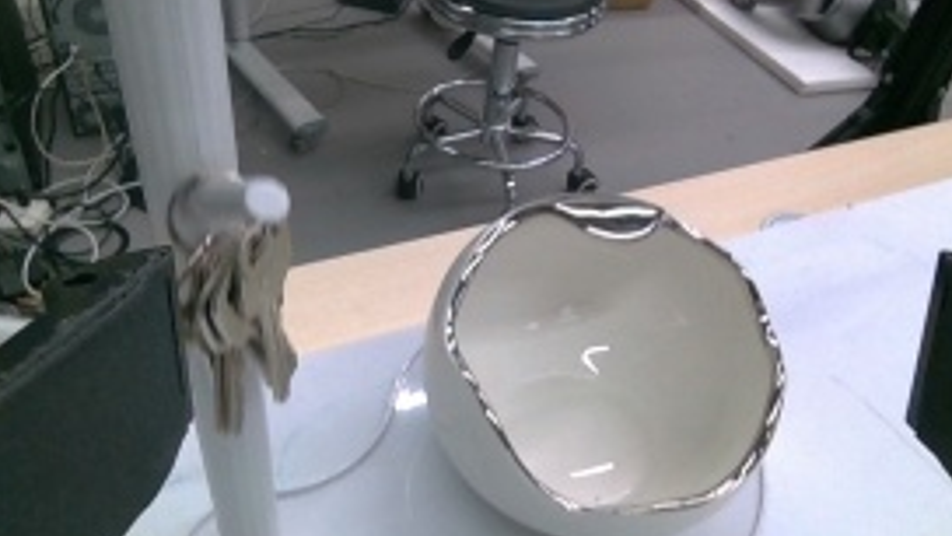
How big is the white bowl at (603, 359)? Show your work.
Physical size ≈ 12.7 cm
Edge pixels: (435, 315), (770, 427)
Size in the image = √((770 − 435)² + (427 − 315)²) = 353 px
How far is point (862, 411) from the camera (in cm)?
38.7
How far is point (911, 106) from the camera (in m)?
1.389
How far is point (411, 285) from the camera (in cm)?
44.5
